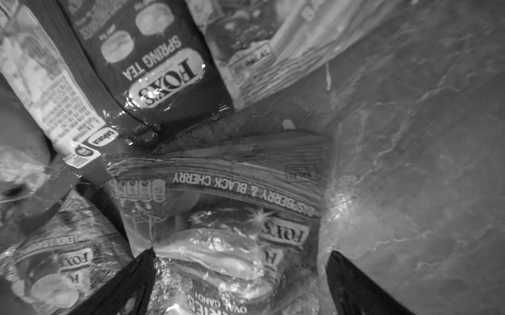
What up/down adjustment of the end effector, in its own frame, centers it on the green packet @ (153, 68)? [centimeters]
Up 8.5 cm
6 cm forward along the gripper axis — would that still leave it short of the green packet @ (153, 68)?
No
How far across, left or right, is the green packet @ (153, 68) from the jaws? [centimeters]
Left 4.5 cm
